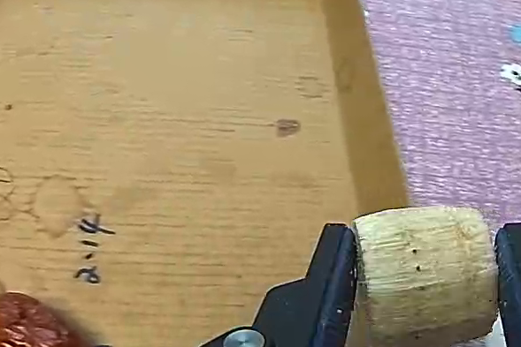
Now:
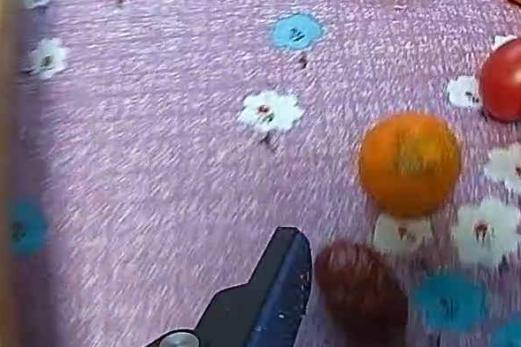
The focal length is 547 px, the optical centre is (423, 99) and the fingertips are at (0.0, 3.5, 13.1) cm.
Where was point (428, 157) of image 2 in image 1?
out of view
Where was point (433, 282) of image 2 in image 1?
out of view
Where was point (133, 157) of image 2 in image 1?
[433, 83]
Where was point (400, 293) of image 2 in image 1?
out of view
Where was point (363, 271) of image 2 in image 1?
out of view
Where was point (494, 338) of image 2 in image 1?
out of view
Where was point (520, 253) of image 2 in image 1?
out of view
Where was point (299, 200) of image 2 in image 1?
out of view
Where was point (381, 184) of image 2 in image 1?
out of view
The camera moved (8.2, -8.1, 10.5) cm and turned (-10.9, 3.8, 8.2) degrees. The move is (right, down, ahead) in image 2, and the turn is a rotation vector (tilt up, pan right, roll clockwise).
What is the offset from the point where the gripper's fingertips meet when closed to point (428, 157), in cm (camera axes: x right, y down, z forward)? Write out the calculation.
In image 1: out of view, so can't triangulate
Estimated depth ≈ 16.2 cm
Right of the camera = (x - centre x) × depth / focal length = (428 - 423) × 16.2 / 547 = 0.1 cm
Down from the camera = (y - centre y) × depth / focal length = (157 - 99) × 16.2 / 547 = 1.7 cm
From the fingertips = (right, down, depth) - fingertips = (0.1, 1.7, 16.2) - (0.0, 3.5, 13.1) = (0.1, -1.8, 3.1) cm
Between the fingers? no
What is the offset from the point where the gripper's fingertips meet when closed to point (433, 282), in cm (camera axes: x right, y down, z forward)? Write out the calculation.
In image 1: out of view, so can't triangulate
Estimated depth ≈ 16.4 cm
Right of the camera ≈ 0.3 cm
Down from the camera ≈ 5.8 cm
From the fingertips = (right, down, depth) - fingertips = (0.3, 5.8, 16.4) - (0.0, 3.5, 13.1) = (0.3, 2.3, 3.3) cm
Between the fingers? no
